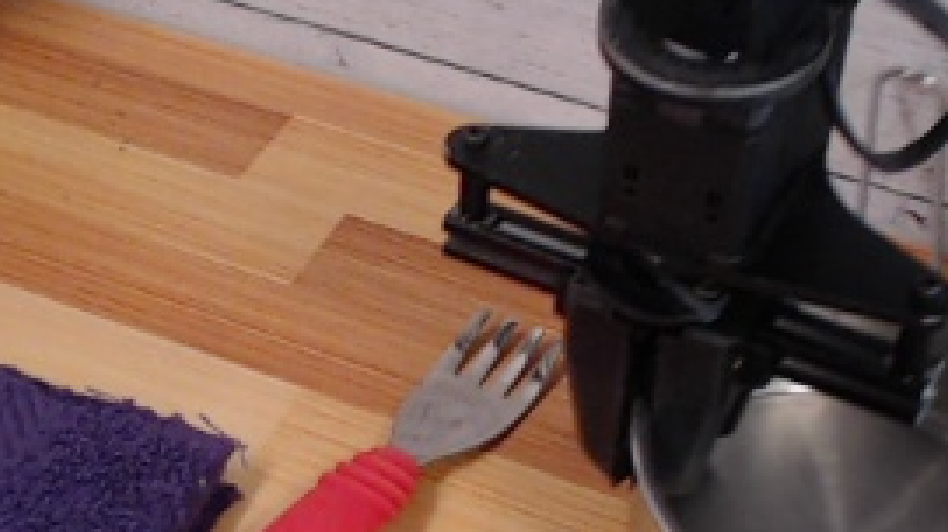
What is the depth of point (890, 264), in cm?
39.4
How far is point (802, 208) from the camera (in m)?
0.406
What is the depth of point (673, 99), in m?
0.364
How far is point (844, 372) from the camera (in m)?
0.404
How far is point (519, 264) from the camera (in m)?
0.433
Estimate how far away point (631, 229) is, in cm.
40.1
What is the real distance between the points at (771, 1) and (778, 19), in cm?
0.6
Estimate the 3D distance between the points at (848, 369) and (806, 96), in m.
0.052
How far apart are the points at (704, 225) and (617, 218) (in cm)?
1.8
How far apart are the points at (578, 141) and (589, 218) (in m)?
0.024
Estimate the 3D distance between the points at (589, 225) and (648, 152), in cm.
2.5
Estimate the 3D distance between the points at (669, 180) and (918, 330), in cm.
5.4
